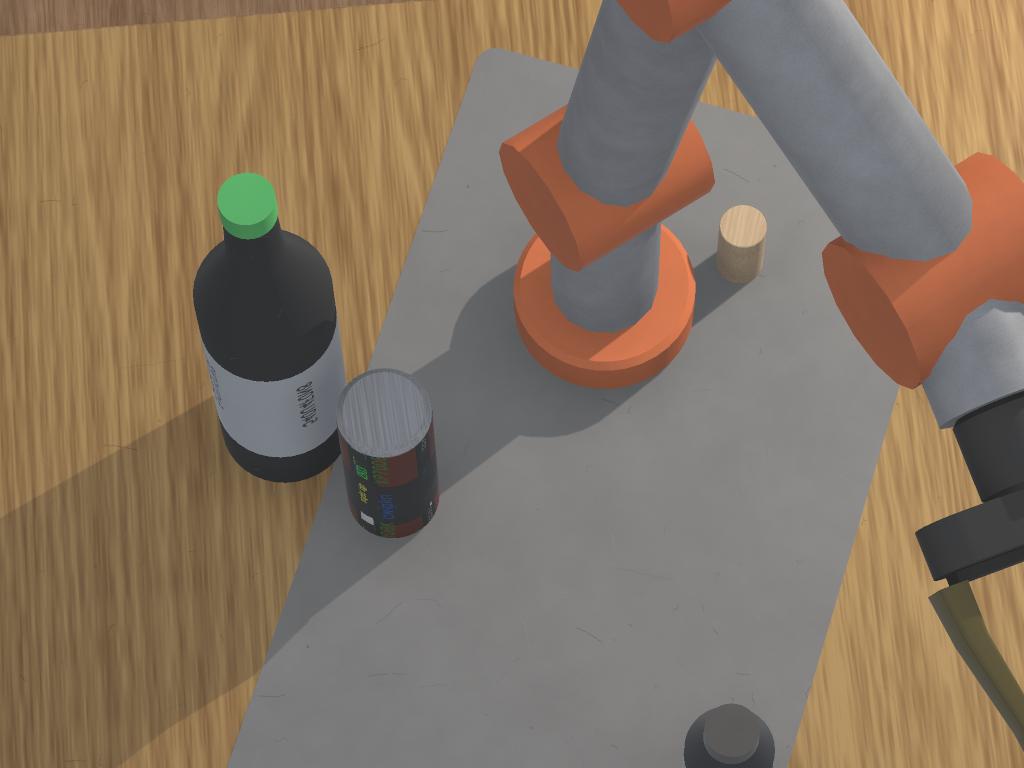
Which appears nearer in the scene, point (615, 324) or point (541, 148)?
point (541, 148)

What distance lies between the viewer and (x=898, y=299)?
1.803 meters

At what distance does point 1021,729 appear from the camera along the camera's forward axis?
5.909 feet

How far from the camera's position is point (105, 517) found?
87.75 inches

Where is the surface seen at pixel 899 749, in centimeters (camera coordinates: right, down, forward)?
(21.9, 20.6, 216.7)

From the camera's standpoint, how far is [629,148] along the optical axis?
1.966 meters

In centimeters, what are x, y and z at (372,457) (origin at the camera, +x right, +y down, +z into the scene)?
(-7.6, 4.0, 210.3)

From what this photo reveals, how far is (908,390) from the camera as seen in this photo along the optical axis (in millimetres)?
2253

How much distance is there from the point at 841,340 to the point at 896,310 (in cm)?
46.3

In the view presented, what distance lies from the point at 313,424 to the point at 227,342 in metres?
0.123

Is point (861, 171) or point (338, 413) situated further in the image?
point (338, 413)

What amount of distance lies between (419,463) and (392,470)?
0.018 meters

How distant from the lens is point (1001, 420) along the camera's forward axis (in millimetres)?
1814

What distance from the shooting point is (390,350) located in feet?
7.438

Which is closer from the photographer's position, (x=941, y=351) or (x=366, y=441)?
(x=941, y=351)

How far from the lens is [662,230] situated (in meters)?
2.257

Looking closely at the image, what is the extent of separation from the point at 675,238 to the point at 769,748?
0.336 meters
